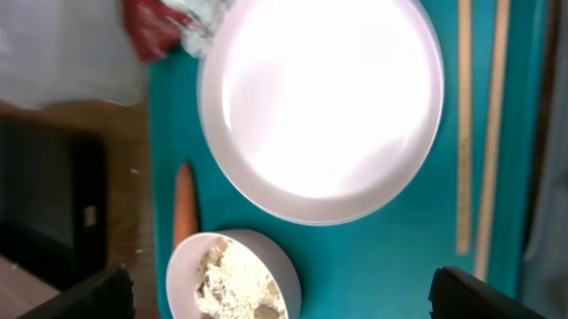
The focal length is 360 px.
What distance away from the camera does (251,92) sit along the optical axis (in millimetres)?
293

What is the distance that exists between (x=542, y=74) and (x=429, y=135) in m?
0.067

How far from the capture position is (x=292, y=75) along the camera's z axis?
0.275 meters

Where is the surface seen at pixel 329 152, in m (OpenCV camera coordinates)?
(0.034, -0.005, 0.270)

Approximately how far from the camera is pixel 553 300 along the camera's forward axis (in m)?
0.163

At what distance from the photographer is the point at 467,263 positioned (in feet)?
0.775

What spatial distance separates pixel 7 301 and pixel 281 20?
0.619 meters

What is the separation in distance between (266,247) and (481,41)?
0.204 m

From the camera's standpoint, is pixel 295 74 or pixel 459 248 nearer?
pixel 459 248

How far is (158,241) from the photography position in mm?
359

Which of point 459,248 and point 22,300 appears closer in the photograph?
point 459,248

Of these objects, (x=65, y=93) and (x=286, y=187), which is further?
(x=65, y=93)

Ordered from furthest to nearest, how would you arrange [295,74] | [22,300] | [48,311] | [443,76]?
[22,300] → [295,74] → [443,76] → [48,311]

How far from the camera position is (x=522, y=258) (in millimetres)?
212

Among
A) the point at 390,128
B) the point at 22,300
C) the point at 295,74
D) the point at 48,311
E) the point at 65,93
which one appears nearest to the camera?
the point at 48,311

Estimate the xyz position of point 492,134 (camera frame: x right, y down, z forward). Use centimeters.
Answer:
(12.6, -1.5, 21.6)

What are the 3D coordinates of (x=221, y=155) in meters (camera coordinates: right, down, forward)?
(-0.052, -0.004, 0.300)

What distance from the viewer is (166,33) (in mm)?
298

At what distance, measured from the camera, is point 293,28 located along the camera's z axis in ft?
0.880

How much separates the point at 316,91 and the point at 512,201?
14.6 cm

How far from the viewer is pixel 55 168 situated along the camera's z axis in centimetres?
44.5

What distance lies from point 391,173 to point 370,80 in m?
0.067

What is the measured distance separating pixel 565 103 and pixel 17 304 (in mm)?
706
